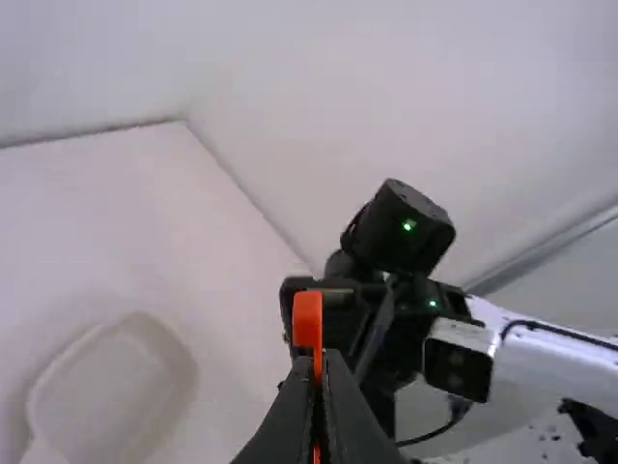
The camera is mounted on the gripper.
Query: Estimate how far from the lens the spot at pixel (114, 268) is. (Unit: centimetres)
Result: 53.3 centimetres
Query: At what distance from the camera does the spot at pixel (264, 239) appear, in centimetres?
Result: 92.6 centimetres
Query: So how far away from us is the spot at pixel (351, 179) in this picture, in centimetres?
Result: 91.8 centimetres
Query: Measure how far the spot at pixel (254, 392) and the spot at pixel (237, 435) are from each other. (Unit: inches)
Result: 3.2 inches
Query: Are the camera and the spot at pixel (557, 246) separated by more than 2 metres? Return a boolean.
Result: False
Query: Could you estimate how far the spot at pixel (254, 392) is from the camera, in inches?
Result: 23.9 inches
